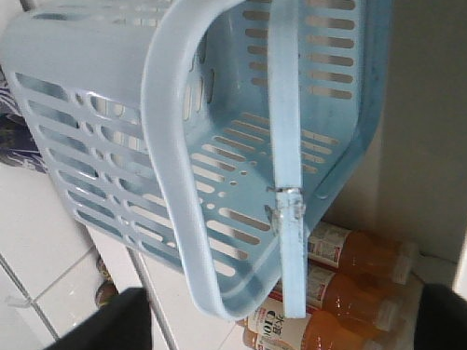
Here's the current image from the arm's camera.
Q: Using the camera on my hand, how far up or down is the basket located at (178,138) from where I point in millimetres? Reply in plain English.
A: Nudge it 22 millimetres up.
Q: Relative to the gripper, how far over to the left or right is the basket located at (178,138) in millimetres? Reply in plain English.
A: 48 millimetres to the left to line up with the basket located at (178,138).
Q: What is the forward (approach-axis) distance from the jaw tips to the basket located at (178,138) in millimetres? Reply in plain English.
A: About 105 millimetres, forward only.
